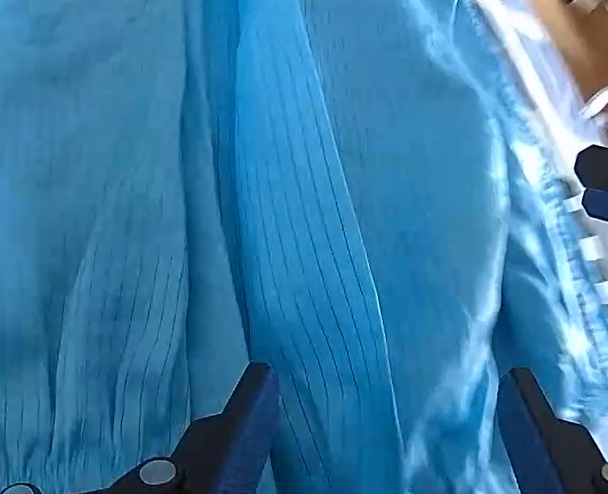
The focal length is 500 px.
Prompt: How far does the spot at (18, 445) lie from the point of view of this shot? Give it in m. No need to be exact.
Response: 0.12 metres

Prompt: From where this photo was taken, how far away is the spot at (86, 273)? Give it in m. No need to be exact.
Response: 0.15 metres

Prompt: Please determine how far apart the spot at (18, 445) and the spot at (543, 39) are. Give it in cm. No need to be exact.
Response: 52 centimetres

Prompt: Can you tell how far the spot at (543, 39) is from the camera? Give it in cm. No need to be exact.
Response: 43 centimetres

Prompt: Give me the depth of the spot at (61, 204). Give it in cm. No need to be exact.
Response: 16 centimetres

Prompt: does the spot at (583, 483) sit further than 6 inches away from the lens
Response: no

